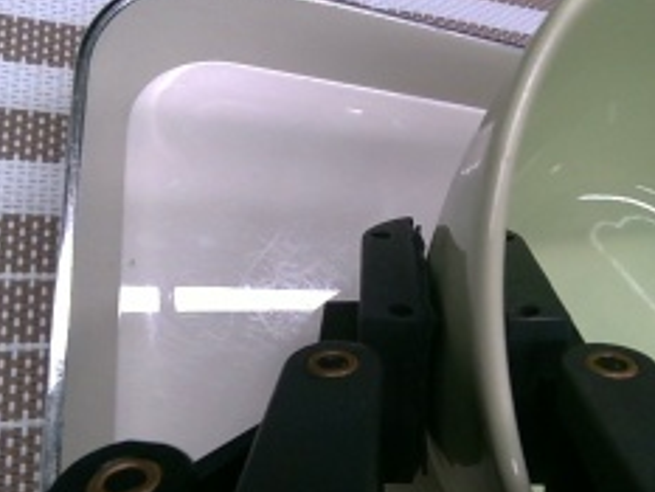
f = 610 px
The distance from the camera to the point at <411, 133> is 0.15 meters.
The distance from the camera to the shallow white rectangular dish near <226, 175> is 0.13 meters.
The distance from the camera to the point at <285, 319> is 0.12 meters.
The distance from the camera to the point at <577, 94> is 0.10 meters.
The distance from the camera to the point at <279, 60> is 0.14 meters.
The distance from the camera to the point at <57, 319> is 0.09 meters.
